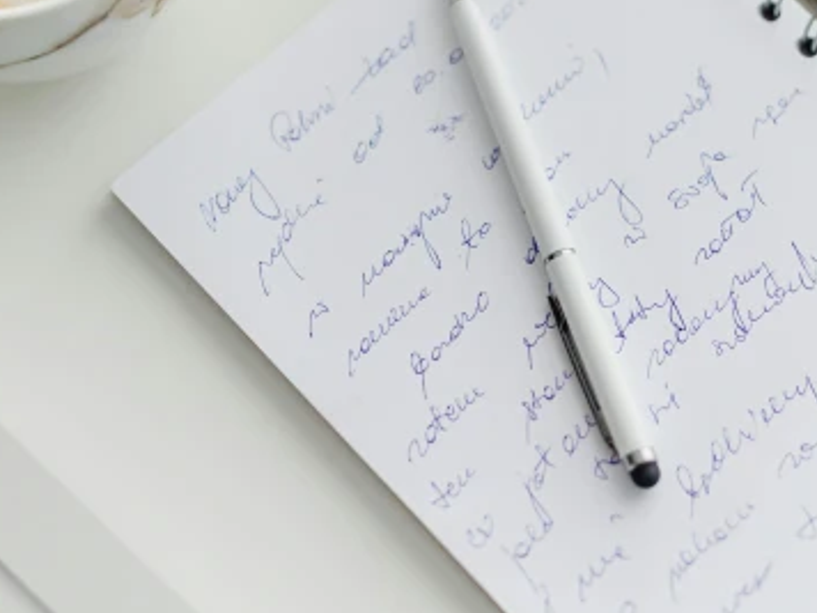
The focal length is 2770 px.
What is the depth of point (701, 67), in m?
0.696
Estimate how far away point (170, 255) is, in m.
0.683
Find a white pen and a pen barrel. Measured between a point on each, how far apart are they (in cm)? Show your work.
White pen: at (554, 249), depth ≈ 67.0 cm
Pen barrel: at (510, 129), depth ≈ 68.3 cm
Gap in the image plane ≈ 3.1 cm
Depth gap = 68.3 − 67.0 = 1.3 cm
Distance = √(gap in the image plane² + depth gap²) = √(3.1² + 1.3²) = 3.4 cm
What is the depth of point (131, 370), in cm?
67.3
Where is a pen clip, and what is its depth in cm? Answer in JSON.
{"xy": [581, 370], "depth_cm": 66.2}
